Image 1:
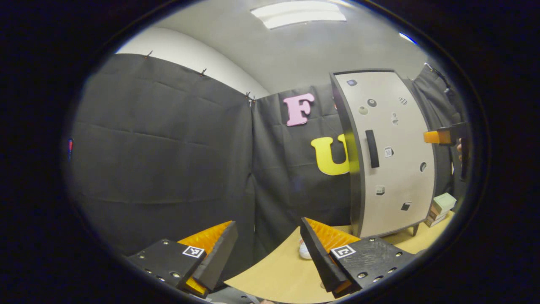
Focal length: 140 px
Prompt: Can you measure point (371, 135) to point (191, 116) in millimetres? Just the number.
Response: 1080

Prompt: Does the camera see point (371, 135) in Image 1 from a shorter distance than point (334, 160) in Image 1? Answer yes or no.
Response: Yes

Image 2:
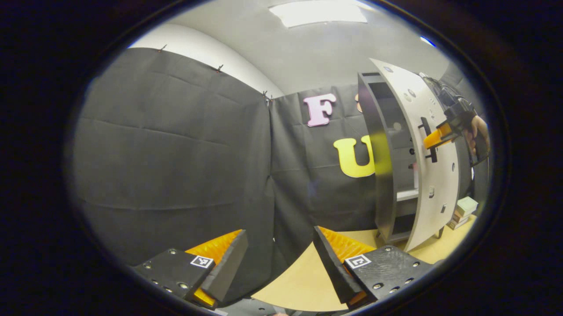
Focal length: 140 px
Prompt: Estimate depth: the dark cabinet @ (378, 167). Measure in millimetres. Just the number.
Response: 655

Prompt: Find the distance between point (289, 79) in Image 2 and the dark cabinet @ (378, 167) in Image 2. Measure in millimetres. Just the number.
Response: 2882

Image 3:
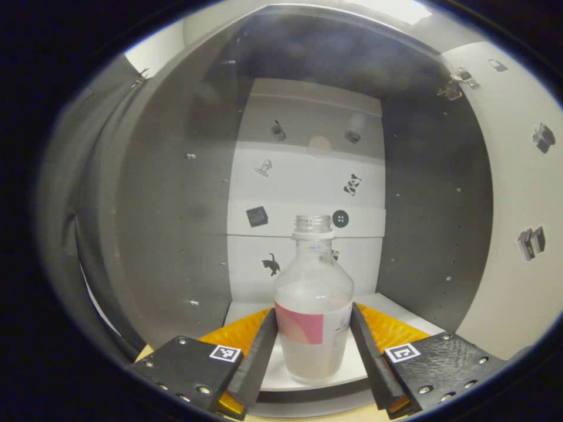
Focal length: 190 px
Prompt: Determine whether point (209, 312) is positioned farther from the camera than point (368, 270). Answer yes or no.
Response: No

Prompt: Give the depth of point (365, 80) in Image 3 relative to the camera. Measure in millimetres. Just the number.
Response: 359

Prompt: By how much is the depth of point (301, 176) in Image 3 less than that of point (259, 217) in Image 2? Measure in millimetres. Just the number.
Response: 609

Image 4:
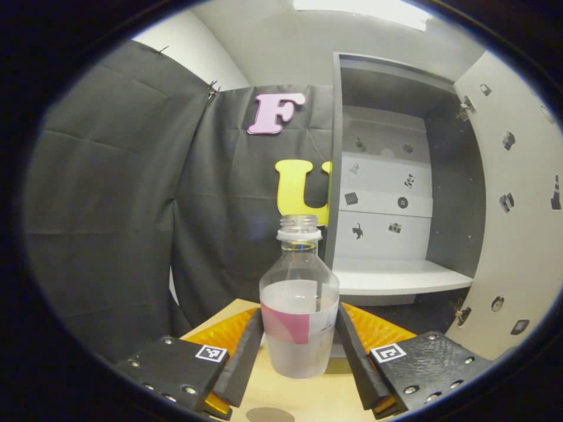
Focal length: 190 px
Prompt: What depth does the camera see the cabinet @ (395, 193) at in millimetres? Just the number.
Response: 578

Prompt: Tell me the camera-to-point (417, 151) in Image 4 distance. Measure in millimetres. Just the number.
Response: 563

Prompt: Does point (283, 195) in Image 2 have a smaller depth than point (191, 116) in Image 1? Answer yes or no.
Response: No

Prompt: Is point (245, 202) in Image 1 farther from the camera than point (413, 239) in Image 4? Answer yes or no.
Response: Yes

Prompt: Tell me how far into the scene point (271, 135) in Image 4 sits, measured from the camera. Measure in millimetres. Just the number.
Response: 978

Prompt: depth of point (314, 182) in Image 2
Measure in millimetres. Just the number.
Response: 1124

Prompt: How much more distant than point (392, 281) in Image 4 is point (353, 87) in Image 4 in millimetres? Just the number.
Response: 124

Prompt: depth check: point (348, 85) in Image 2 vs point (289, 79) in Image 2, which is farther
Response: point (289, 79) in Image 2

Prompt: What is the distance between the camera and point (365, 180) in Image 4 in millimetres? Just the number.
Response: 608

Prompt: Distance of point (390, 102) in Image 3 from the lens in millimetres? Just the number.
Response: 393

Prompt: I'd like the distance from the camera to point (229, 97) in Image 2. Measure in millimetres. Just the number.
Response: 1005

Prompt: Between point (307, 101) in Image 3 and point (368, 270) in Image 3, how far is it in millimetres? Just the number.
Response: 555

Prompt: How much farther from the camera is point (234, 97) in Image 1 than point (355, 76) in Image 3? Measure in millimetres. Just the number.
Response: 967

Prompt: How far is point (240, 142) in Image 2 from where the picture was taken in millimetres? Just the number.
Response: 1046

